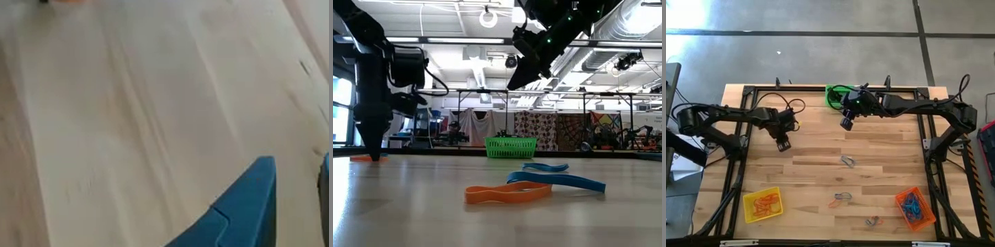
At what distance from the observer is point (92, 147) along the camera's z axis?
0.31m

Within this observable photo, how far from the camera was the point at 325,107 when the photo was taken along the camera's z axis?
29.3cm

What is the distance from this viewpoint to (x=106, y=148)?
30.4 cm

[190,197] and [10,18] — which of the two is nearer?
[190,197]

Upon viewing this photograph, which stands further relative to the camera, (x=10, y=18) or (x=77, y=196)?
(x=10, y=18)

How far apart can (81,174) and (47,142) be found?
3.7cm

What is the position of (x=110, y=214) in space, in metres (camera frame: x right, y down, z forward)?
(-0.033, 0.059, 0.283)

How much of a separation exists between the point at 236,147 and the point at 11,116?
165 mm

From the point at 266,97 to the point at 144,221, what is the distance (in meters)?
0.13

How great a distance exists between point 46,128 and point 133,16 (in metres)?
0.12

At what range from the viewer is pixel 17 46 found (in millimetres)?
353

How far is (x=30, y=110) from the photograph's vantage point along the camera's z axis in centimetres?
32.6

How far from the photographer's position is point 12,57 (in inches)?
13.76

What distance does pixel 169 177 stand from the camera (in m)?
0.29

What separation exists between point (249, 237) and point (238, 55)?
277mm

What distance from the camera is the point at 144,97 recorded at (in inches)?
12.54

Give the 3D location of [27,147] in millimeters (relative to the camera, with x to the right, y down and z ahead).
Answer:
(-92, 16, 313)

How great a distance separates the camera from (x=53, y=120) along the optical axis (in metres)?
0.32

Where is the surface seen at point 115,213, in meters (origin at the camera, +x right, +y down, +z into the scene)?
(-0.030, 0.059, 0.283)

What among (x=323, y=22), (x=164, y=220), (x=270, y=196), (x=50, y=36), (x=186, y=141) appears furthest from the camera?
(x=50, y=36)

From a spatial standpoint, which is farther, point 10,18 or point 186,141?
point 10,18

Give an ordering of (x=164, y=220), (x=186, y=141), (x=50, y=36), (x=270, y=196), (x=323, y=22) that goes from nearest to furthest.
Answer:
(x=270, y=196) < (x=164, y=220) < (x=186, y=141) < (x=323, y=22) < (x=50, y=36)

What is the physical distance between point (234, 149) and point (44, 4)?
20.9 centimetres
